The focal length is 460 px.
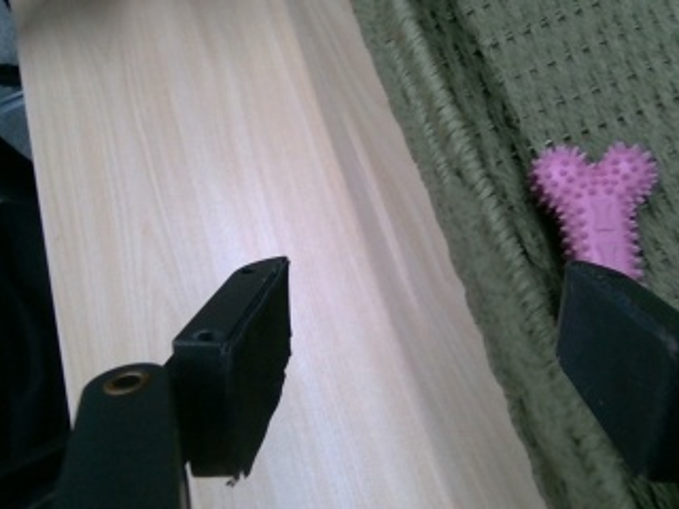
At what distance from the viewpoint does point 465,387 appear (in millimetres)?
228

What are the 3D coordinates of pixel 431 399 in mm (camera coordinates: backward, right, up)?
(-231, 47, -74)

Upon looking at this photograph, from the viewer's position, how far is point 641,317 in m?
0.07

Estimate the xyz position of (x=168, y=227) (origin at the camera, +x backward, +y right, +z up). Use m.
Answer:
(-0.296, -0.105, 0.016)

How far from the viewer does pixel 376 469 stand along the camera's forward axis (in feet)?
0.75

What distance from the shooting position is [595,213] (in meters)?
0.20

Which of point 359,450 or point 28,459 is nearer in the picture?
point 359,450

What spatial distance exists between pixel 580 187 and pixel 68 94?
0.34 meters

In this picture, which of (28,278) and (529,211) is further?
(28,278)

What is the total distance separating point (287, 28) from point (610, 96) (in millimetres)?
207

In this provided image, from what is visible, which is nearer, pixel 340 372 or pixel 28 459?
pixel 340 372

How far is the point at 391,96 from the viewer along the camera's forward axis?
26.8 cm

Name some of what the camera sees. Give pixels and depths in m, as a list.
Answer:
- pink bone toy (599, 208): 0.201 m

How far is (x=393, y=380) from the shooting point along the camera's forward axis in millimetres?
238

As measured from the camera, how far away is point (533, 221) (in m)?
0.23

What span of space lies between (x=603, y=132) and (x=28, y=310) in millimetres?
428

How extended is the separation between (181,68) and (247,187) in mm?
108

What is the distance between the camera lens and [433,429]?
227mm
